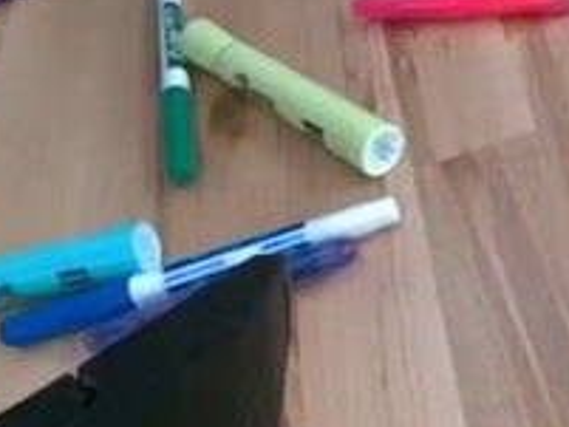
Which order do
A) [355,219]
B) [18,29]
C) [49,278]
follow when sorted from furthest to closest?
[18,29] > [49,278] > [355,219]

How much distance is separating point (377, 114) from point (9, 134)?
0.169 metres

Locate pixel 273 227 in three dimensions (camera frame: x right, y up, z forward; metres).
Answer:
(-0.003, -0.004, 0.317)

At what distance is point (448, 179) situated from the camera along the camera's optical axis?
29.9cm

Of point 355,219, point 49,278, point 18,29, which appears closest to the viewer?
point 355,219

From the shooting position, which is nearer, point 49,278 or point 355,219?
point 355,219

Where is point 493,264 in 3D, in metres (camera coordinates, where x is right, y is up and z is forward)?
(0.063, -0.015, 0.272)

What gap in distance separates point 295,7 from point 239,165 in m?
0.087

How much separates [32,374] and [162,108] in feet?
0.355

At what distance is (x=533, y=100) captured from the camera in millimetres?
305

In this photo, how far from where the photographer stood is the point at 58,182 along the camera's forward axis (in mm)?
378

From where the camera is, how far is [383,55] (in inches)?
13.77

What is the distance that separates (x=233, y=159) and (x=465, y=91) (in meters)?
0.089

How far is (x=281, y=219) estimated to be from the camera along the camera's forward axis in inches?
12.51

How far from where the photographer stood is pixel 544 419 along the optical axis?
0.237 metres

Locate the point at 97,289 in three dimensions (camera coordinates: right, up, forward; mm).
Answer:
(-60, -24, 321)

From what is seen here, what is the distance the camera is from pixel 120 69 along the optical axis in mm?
410

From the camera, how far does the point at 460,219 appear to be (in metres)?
0.287

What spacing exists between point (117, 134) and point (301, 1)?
0.094 meters

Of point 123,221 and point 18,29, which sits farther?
point 18,29

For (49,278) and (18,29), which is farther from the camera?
(18,29)

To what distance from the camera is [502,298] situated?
0.263 metres
